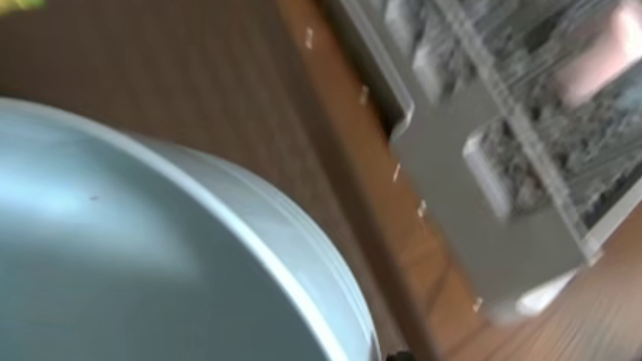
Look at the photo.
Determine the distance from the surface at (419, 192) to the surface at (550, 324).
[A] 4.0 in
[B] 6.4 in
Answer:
B
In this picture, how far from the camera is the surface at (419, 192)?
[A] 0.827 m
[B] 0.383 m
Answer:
B
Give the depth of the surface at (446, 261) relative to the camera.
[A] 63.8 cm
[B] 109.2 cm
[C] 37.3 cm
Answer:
C
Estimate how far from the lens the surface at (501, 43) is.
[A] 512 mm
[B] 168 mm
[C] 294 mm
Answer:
A
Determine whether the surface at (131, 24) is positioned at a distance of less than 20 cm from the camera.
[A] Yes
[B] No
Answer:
B
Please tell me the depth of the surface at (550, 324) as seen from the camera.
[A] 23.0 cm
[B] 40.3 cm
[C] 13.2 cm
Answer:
B
